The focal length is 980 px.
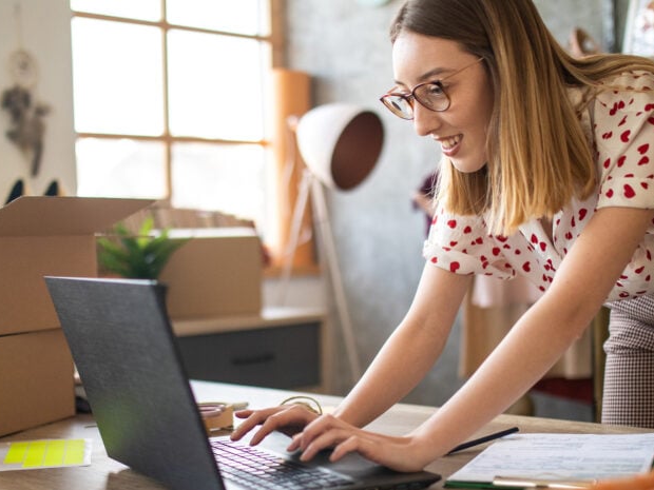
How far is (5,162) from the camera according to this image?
3025mm

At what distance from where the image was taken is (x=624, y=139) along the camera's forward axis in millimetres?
1190

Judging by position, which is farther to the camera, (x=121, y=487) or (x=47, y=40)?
(x=47, y=40)

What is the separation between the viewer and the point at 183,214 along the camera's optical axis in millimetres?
3250

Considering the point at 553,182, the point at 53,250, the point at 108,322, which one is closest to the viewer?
the point at 108,322

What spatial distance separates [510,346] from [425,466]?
0.17 metres

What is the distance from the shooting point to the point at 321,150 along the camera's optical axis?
361cm

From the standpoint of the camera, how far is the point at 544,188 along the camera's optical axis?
1.22 metres

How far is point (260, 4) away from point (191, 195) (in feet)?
3.36

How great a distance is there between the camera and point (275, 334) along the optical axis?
3.16m

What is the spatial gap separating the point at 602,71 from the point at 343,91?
3.29 meters

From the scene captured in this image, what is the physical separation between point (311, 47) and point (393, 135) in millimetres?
630

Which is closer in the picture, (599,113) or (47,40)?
(599,113)

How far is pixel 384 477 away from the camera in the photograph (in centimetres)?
101

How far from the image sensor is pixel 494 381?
1.11 meters

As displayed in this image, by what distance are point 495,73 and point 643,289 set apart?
39 cm

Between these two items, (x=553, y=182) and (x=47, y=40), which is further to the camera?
(x=47, y=40)

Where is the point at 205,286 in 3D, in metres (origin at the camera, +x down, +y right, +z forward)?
(0.13, -0.38, 3.05)

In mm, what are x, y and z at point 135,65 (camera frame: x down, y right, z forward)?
(-757, -808, 4106)

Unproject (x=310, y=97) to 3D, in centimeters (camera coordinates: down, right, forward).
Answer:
(-71, -8, 472)

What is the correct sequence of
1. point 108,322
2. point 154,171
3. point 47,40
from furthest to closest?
point 154,171 → point 47,40 → point 108,322

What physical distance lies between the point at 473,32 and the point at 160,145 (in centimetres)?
306

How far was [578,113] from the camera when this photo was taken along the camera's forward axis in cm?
127
